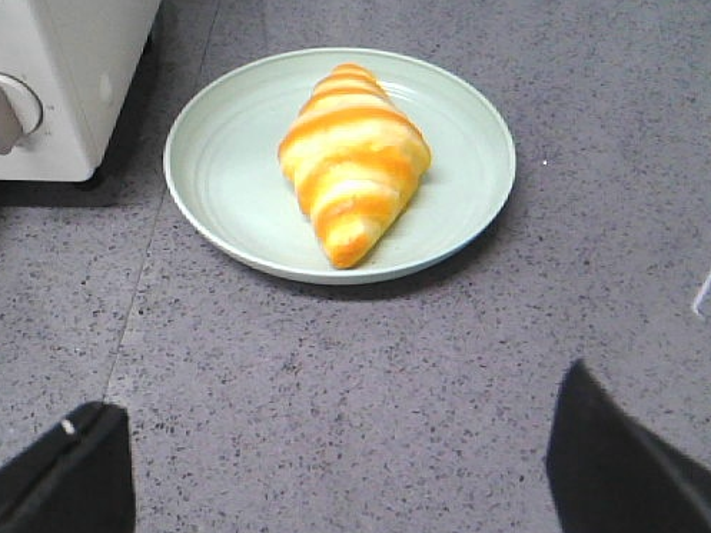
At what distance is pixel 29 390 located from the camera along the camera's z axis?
32.1 cm

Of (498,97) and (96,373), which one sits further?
(498,97)

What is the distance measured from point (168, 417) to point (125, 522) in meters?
0.21

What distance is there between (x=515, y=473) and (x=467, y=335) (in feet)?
0.23

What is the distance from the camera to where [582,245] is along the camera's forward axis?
0.39 meters

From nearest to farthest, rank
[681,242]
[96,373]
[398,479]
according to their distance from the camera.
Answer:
[398,479] < [96,373] < [681,242]

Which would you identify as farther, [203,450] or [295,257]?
[295,257]

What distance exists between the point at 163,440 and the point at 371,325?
11.2 cm

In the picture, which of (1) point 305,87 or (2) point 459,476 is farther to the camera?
(1) point 305,87

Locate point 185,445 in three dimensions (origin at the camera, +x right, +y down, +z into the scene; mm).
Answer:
(-74, 78, 306)

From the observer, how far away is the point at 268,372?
1.086ft

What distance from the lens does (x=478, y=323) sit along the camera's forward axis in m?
0.35

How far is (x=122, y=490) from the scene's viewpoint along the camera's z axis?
0.361ft

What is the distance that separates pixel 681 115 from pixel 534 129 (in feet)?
0.32

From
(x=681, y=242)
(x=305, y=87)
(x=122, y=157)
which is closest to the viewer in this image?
(x=681, y=242)

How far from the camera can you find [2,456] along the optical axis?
0.30 m

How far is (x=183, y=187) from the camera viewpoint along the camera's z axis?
15.23 inches

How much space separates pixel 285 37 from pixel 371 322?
0.27 meters

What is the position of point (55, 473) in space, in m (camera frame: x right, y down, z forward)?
(-0.038, 0.026, 0.088)

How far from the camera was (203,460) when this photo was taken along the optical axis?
301 mm

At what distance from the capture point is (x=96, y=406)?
108 mm

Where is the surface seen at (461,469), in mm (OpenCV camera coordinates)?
(44, 86, 303)

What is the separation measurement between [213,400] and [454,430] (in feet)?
0.36
